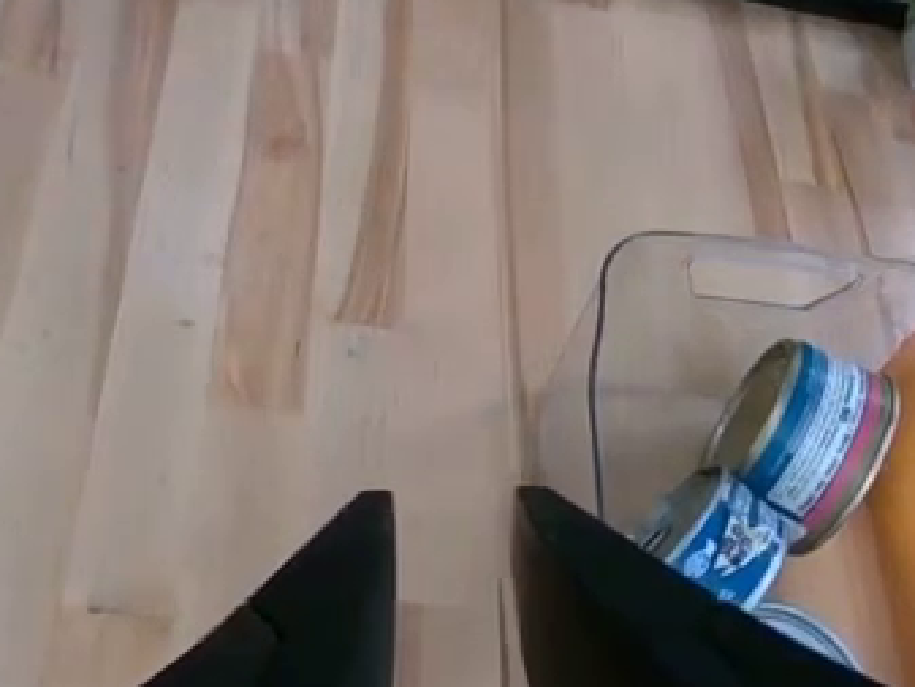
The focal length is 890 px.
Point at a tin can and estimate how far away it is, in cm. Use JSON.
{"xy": [810, 419], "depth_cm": 33.8}
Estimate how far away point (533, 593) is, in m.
0.095
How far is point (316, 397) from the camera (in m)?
0.396
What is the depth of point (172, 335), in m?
0.397
